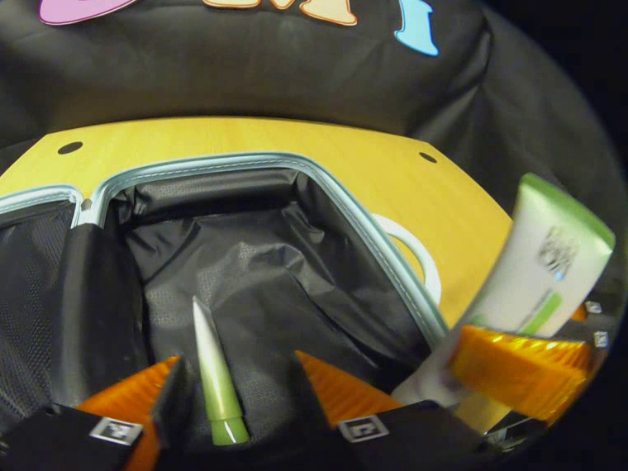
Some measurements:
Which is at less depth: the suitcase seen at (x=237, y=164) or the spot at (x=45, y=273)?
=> It's the spot at (x=45, y=273).
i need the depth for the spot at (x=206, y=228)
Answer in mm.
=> Roughly 249 mm.
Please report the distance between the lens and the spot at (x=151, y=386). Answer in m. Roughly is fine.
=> 0.08 m.
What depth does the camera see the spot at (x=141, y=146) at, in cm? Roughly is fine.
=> Around 37 cm.
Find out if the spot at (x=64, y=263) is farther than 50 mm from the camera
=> Yes.
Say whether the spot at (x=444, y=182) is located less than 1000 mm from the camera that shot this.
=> Yes.
